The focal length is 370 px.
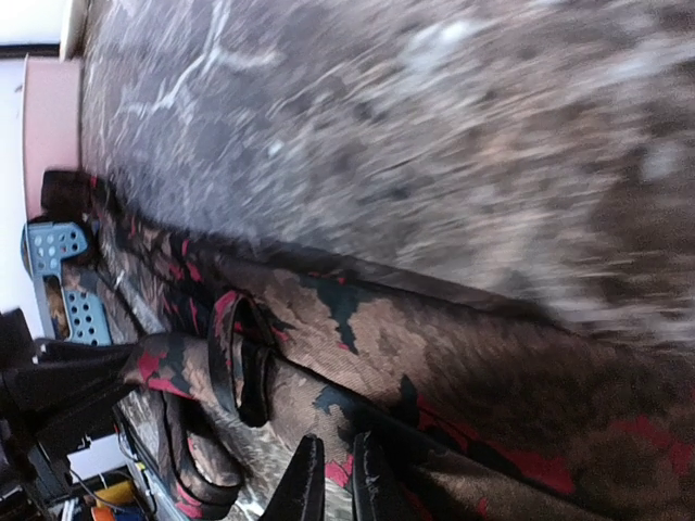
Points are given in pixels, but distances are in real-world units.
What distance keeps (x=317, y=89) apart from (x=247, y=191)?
4.3 centimetres

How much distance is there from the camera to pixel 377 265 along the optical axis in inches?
3.31

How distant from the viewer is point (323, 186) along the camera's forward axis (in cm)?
9.2

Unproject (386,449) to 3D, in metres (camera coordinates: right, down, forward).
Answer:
(0.012, 0.048, 0.085)

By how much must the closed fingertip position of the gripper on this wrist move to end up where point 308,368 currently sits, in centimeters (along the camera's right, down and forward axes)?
(-0.9, -2.1, 1.1)

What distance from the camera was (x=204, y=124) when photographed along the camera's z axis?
0.132m

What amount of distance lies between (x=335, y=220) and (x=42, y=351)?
181 millimetres

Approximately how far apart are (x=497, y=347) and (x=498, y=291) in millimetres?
11

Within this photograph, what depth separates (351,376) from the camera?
92 millimetres

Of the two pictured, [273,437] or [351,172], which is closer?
[351,172]

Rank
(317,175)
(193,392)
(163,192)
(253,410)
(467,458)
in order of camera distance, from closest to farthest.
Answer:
(467,458), (317,175), (253,410), (193,392), (163,192)

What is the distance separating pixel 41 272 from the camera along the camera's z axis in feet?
1.096

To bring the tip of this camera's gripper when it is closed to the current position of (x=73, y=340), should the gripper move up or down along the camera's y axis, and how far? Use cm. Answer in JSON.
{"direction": "down", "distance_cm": 4.0}

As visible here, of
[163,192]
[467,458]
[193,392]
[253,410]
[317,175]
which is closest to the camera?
[467,458]

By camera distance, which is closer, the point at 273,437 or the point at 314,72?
the point at 314,72

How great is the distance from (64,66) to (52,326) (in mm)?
330

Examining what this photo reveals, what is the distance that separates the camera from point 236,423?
15.9 centimetres

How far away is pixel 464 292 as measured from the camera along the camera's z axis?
2.74 inches

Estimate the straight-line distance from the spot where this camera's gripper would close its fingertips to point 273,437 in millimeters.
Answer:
53

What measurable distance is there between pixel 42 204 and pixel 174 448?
1.210 ft

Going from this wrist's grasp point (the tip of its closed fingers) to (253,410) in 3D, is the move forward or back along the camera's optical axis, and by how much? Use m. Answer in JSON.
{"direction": "forward", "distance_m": 0.024}

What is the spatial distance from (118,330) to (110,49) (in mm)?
275

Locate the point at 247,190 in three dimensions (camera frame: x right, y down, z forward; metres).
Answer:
(-0.029, -0.023, 0.117)

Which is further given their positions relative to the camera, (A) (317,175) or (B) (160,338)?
(B) (160,338)

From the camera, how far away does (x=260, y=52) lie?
0.102m

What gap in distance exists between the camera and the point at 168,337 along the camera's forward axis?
0.149m

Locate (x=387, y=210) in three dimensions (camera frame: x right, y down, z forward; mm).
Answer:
(11, -11, 80)
